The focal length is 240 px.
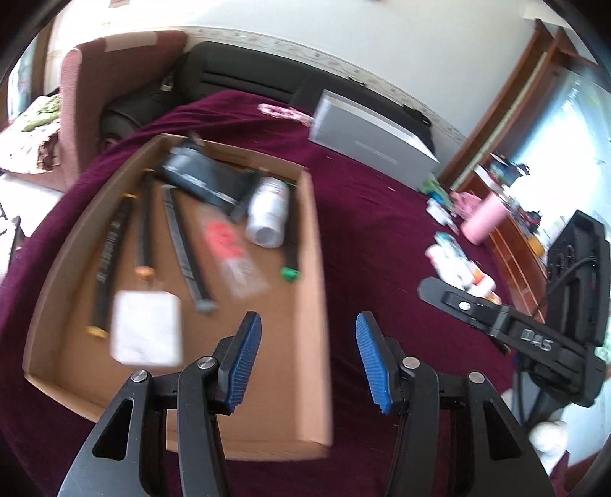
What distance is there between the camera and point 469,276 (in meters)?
0.317

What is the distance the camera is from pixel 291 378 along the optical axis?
0.160 metres

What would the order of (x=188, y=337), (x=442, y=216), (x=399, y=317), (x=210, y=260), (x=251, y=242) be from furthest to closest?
(x=442, y=216)
(x=399, y=317)
(x=251, y=242)
(x=210, y=260)
(x=188, y=337)

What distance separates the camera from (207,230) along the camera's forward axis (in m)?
0.207

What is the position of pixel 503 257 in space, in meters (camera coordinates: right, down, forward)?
(0.982, -0.008, 0.868)

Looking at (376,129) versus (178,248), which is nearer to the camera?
(178,248)

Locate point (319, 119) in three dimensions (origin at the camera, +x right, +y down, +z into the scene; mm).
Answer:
(26, -286, 418)

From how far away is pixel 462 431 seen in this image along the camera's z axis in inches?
1.80

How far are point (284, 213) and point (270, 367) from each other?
5.75 inches

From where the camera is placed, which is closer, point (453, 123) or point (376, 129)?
point (376, 129)

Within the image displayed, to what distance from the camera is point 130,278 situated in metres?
0.150

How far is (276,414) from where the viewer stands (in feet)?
0.453

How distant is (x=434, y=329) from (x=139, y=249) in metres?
0.329

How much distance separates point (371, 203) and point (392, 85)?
149.6 centimetres

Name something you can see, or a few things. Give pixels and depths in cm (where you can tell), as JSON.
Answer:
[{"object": "cardboard tray", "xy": [311, 306], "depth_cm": 17.8}, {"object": "pink cup", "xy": [483, 221], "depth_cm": 45.6}, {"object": "grey box", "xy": [374, 133], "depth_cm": 41.7}, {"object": "red armchair", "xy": [118, 69]}, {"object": "white bottle", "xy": [267, 213], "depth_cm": 21.4}, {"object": "white charger plug", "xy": [147, 332], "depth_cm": 11.6}]

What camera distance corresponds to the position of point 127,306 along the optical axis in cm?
11.8

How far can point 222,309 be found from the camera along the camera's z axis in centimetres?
17.2

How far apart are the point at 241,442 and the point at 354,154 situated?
0.508 meters
